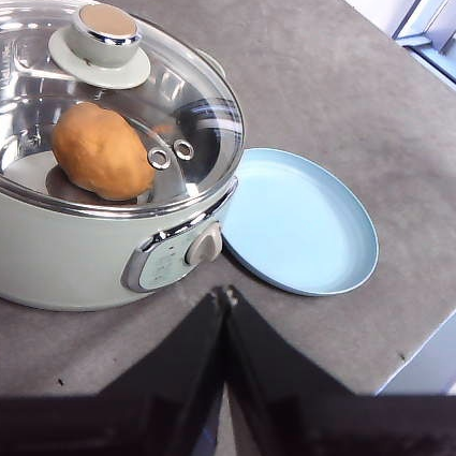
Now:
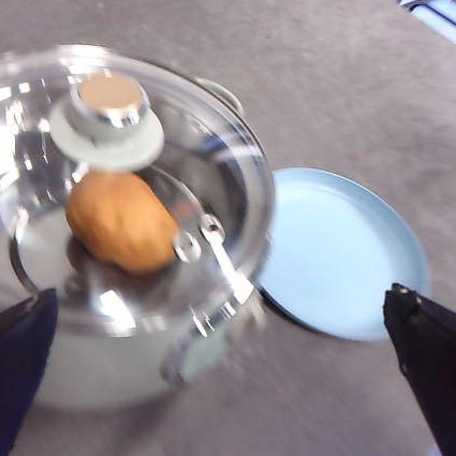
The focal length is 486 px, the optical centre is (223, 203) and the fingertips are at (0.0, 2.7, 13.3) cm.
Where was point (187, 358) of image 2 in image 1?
[146, 263]
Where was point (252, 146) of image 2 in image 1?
[232, 108]
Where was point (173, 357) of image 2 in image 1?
[134, 260]
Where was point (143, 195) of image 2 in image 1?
[125, 130]
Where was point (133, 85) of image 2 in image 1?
[130, 21]
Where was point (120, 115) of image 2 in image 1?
[115, 40]
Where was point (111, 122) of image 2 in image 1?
[105, 41]
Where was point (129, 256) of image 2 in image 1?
[105, 180]
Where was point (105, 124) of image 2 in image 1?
[100, 41]
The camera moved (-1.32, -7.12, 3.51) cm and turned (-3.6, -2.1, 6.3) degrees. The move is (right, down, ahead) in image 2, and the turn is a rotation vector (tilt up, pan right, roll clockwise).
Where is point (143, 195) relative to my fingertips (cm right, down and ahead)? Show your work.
Same point in image 1: (125, 130)
Lens distortion: small
Corrected for the turn = (125, 130) rotated by (3.6, 2.1, -6.3) degrees = (133, 109)
Shift in y = 109 − 195 = -86 px
Pixels from centre = 109 − 203 = -94 px
Depth = (focal length × move down − pixels from centre × move ahead) ÷ shift = (486 × (-7.12) − (-94) × 3.51) ÷ (-86) = (-3460.32 − (-329.94)) ÷ (-86) = -3130.38 ÷ (-86) = 36.4 cm
Right of the camera = (x − centre x) × depth ÷ focal length = (143 − 223) × 36.4 ÷ 486 = -6.0 cm
Down from the camera = (y − centre y) × depth ÷ focal length = (195 − 203) × 36.4 ÷ 486 = -0.6 cm
Offset = (right, down, depth) − fingertips = (-6.0, -0.6, 36.4) − (0.0, 2.7, 13.3) = (-6.0, -3.3, 23.1) cm
Would the fingertips close on that exact spot? no
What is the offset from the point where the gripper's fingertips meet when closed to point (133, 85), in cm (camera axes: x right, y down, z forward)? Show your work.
Same point in image 1: (130, 21)
Lens distortion: small
Corrected for the turn = (130, 21) rotated by (3.6, 2.1, -6.3) degrees = (125, -3)
Shift in y = -3 − 85 = -88 px
Pixels from centre = -3 − 203 = -206 px
Depth = (focal length × move down − pixels from centre × move ahead) ÷ shift = (486 × (-7.12) − (-206) × 3.51) ÷ (-88) = (-3460.32 − (-723.06)) ÷ (-88) = -2737.26 ÷ (-88) = 31.1 cm
Right of the camera = (x − centre x) × depth ÷ focal length = (133 − 223) × 31.1 ÷ 486 = -5.8 cm
Down from the camera = (y − centre y) × depth ÷ focal length = (85 − 203) × 31.1 ÷ 486 = -7.6 cm
Offset = (right, down, depth) − fingertips = (-5.8, -7.6, 31.1) − (0.0, 2.7, 13.3) = (-5.8, -10.3, 17.8) cm
Would the fingertips close on that exact spot? no
